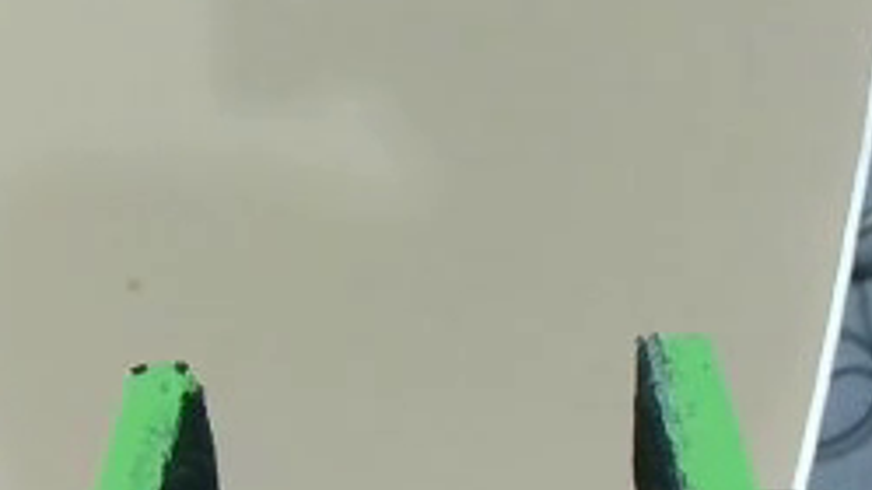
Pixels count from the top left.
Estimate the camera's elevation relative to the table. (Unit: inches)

roughly 11.3 inches

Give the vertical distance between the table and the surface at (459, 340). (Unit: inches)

roughly 0.0 inches

